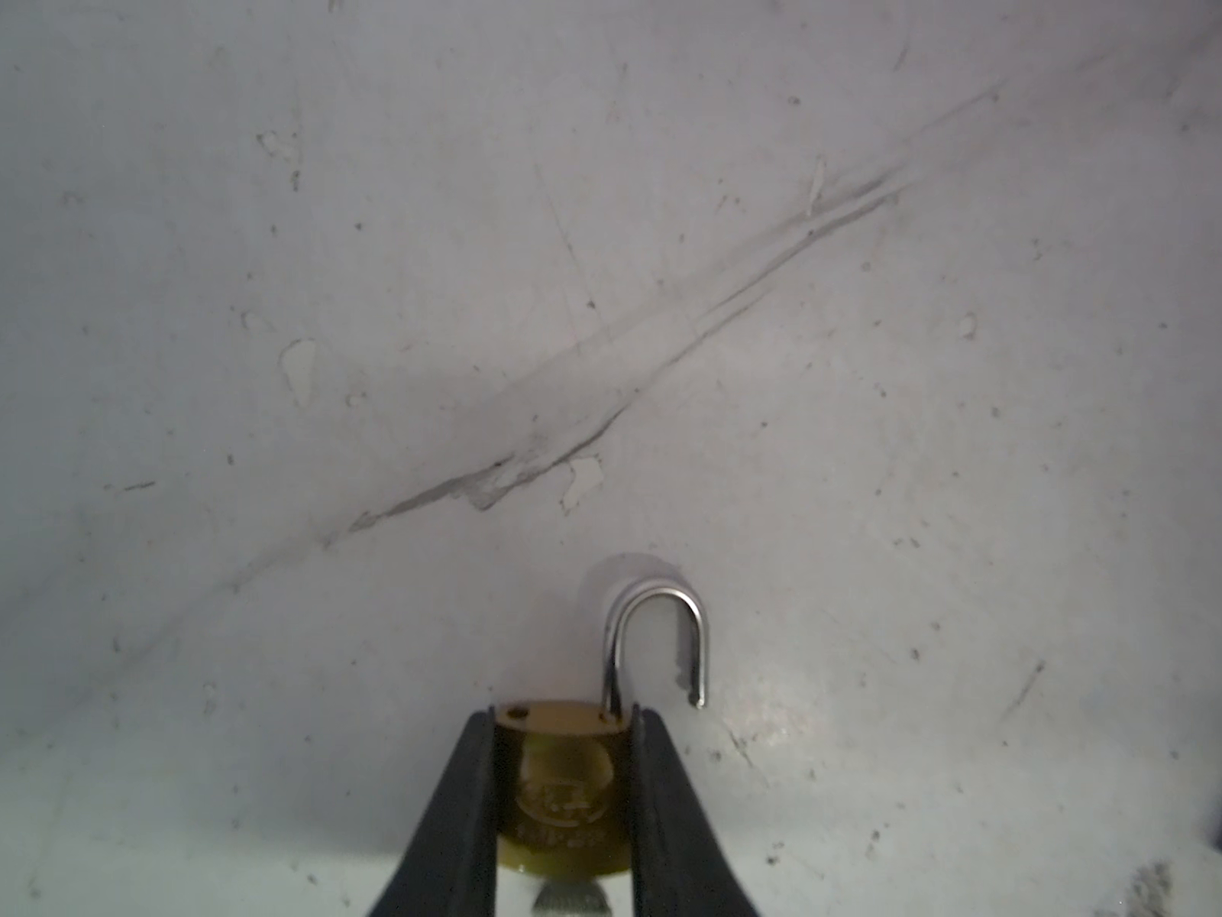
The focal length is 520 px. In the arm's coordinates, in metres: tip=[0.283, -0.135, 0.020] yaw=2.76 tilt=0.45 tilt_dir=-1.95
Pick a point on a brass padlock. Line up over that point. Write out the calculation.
Brass padlock: pixel (561, 743)
Where the gripper would land: (562, 749)
Error right in the image ≈ -0.001 m
Error up in the image ≈ 0.004 m
Image right, in the arm's axes = (cos(yaw), sin(yaw)) = (cos(2.76), sin(2.76)) = (-0.928, 0.372)
Image up, in the arm's axes = (-sin(yaw), cos(yaw)) = (-0.372, -0.928)
Move = error right · image right + error up · image up = -0.001 · (-0.928, 0.372) + 0.004 · (-0.372, -0.928) = (-0.001, -0.004) m
Target = tip + move = (0.283, -0.135) + (-0.001, -0.004) = (0.282, -0.139) m
Distance to move = √((-0.001)² + (-0.004)²) = 0.004 m
Lined up before the move (within 0.02 m)? 0.004 < 0.02, so yes
